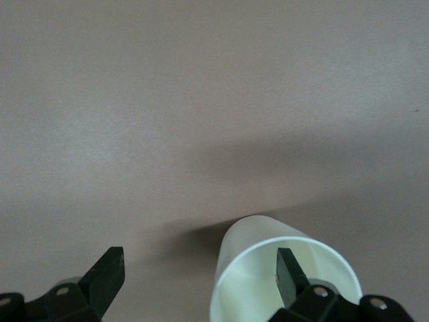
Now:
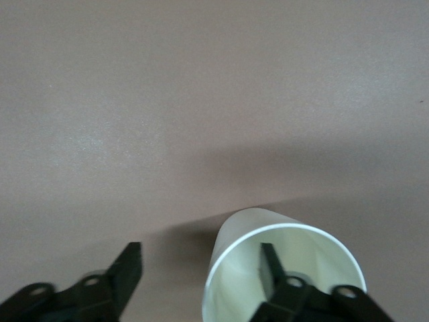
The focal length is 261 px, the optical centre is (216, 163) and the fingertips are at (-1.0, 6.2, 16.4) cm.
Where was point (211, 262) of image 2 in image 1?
[218, 268]
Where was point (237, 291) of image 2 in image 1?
[242, 295]
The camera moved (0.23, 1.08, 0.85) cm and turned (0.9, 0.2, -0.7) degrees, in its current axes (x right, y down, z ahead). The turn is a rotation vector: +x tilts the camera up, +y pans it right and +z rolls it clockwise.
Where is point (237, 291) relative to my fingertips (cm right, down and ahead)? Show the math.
Same point in image 1: (242, 295)
Lens distortion: small
Without the rotation = (242, 295) rotated by (-0.9, -0.2, 0.7) degrees = (240, 300)
Parallax in y = 300 - 291 = 9 px, too small to triangulate
Depth by eye ≈ 18.8 cm
Right of the camera = (x - centre x) · depth / focal length = (237 - 216) · 18.8 / 261 = 1.5 cm
Down from the camera = (y - centre y) · depth / focal length = (291 - 163) · 18.8 / 261 = 9.2 cm
From the fingertips = (right, down, depth) - fingertips = (1.5, 9.2, 18.8) - (-1.0, 6.2, 16.4) = (2.5, 3.0, 2.4) cm
Is that point where the fingertips would close? no
